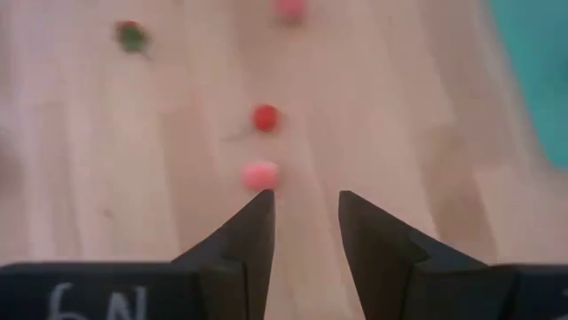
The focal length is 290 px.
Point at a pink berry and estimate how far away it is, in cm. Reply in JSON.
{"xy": [260, 174], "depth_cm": 25.4}
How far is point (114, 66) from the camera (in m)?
0.297
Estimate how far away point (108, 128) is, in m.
0.288
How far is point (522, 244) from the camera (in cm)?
25.5
